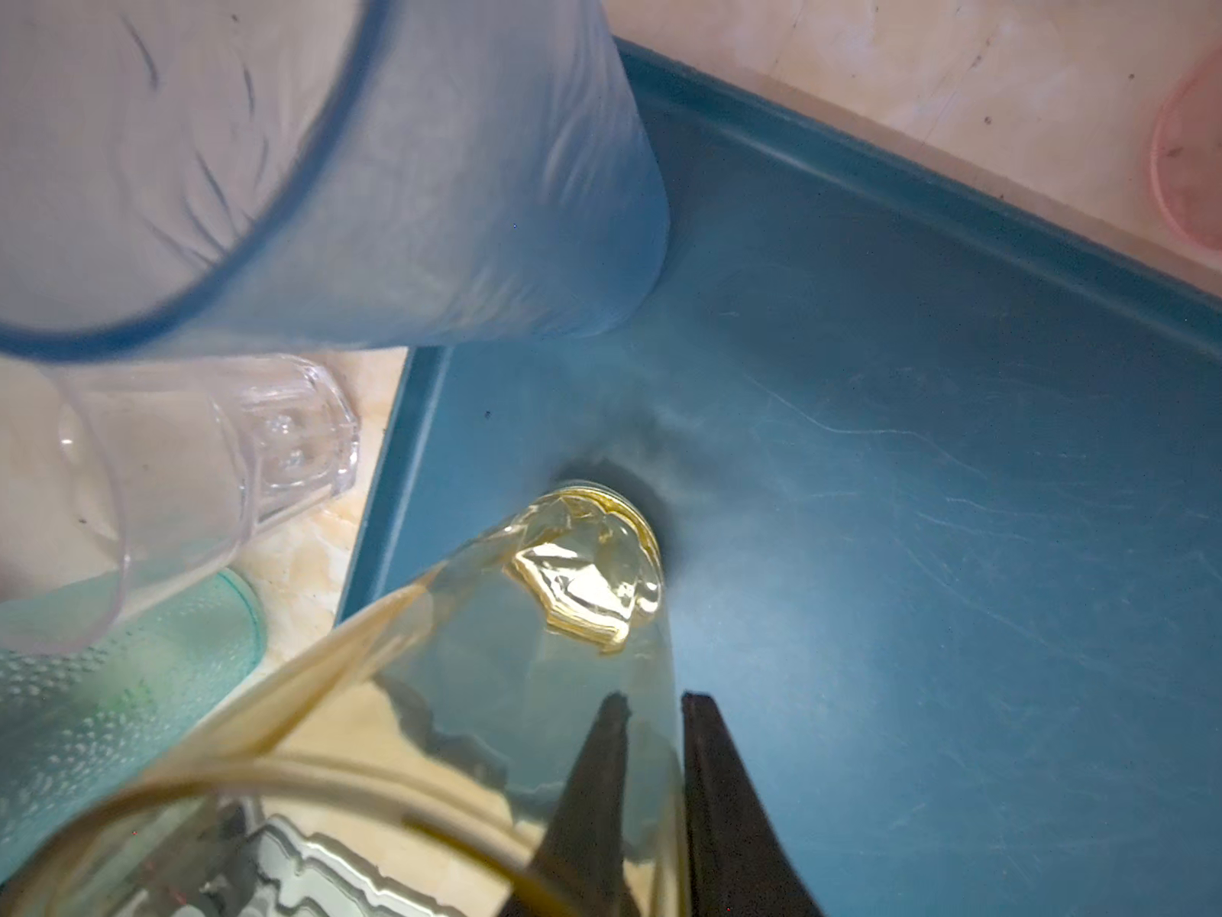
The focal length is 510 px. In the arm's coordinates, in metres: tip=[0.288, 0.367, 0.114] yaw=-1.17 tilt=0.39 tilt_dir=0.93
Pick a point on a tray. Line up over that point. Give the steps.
Tray: pixel (1003, 488)
Going straight down, the gripper lands at: (705, 562)
Error right in the picture ≈ 0.095 m
Error up in the picture ≈ 0.030 m
Picture right, in the arm's axes = (cos(yaw), sin(yaw)) = (cos(-1.17), sin(-1.17)) = (0.390, -0.921)
Picture up, in the arm's axes = (-sin(yaw), cos(yaw)) = (0.921, 0.390)
Move = error right × picture right + error up × picture up = 0.095 × (0.390, -0.921) + 0.030 × (0.921, 0.390) = (0.065, -0.076) m
Goal = tip + move = (0.288, 0.367) + (0.065, -0.076) = (0.353, 0.291) m
Length of the move = √(0.065² + (-0.076)²) = 0.100 m
Lined up before moving (within 0.02 m)? 0.100 ≥ 0.02, so no
